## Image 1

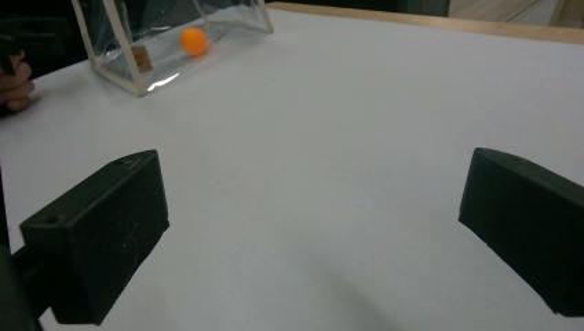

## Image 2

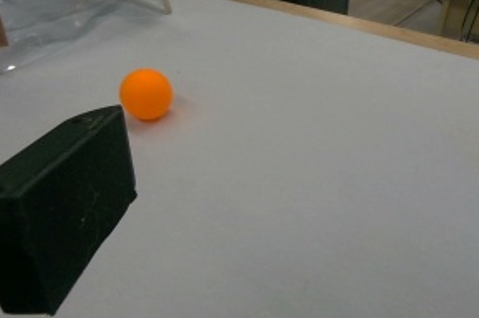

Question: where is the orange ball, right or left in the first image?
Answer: left

